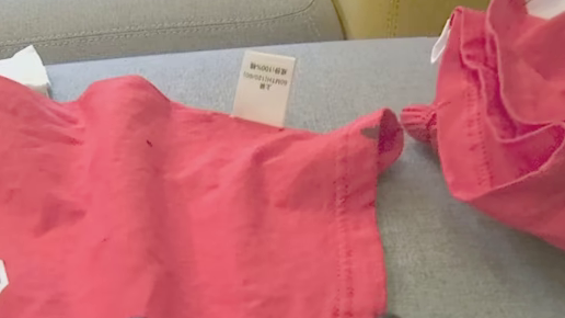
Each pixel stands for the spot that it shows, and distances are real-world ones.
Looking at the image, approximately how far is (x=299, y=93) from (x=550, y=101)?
147 millimetres

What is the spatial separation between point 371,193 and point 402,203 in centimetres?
1.8

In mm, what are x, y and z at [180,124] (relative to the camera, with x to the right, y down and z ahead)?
(-49, -16, 266)

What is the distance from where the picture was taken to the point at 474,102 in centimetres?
22.4

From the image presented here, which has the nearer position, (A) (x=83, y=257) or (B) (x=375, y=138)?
(A) (x=83, y=257)

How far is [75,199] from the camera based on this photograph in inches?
8.80

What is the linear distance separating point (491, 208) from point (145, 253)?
120mm

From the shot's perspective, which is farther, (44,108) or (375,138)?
(44,108)

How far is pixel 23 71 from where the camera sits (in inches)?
14.79

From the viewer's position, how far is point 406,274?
0.198m

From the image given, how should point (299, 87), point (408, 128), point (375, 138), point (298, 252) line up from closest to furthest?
point (298, 252) → point (375, 138) → point (408, 128) → point (299, 87)

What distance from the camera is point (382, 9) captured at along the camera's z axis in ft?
1.891

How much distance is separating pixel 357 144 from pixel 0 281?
5.71 inches

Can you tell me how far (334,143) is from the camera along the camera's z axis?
0.228 meters

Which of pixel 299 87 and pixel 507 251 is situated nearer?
pixel 507 251

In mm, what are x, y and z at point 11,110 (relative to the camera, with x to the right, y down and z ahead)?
(-130, -23, 264)

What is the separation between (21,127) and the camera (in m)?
0.254

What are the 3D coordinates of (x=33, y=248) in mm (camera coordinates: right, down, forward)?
(-96, 33, 200)

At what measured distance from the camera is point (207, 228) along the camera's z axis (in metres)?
0.210

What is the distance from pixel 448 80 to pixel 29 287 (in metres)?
0.182

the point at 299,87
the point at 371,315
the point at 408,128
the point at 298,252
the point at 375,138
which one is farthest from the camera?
the point at 299,87

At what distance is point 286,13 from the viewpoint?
620mm
